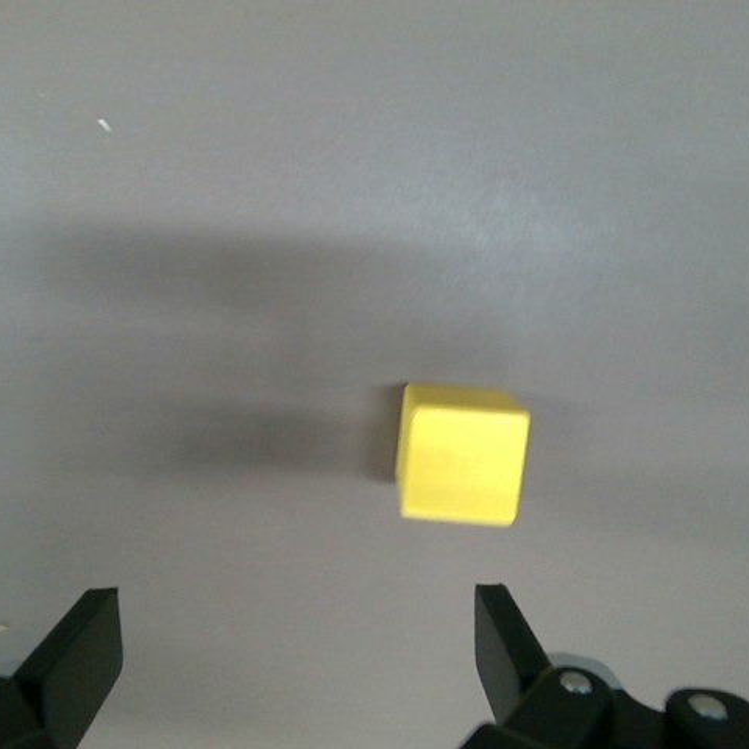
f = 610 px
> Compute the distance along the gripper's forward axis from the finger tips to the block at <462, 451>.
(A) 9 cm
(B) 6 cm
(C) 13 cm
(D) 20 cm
(A)
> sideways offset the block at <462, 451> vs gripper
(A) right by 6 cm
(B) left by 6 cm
(A)
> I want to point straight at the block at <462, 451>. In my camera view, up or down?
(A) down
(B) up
(B)
